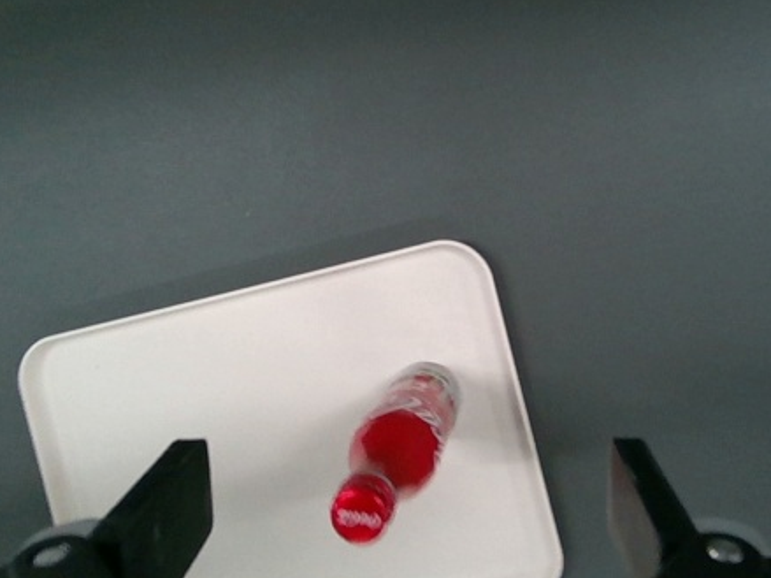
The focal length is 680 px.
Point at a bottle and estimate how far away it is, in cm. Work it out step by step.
Location: (399, 438)
Edge pixels: (359, 427), (429, 477)
Size in the image = √((429 - 359)² + (477 - 427)²) = 86 px
True size ≈ 4.8 cm
Distance from the camera = focal length × true size / size in the image = 680 × 4.8 / 86 = 38.0 cm
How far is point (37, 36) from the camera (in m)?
0.512
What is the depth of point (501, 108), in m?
0.478
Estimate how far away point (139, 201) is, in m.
0.508
